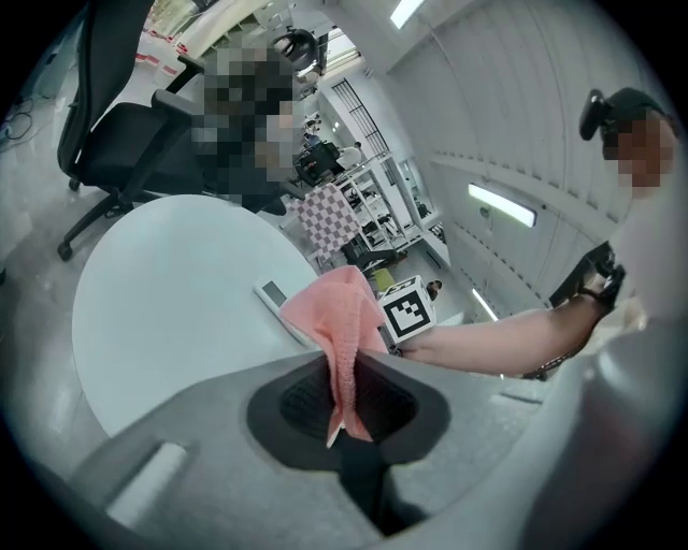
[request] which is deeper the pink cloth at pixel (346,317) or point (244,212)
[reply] Point (244,212).
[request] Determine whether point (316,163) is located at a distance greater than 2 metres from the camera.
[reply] Yes.
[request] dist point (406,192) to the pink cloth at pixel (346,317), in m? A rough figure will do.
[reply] 3.8 metres.
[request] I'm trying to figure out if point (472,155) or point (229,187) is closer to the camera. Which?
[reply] Point (229,187).
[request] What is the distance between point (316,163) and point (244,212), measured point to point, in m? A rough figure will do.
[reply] 3.2 metres.
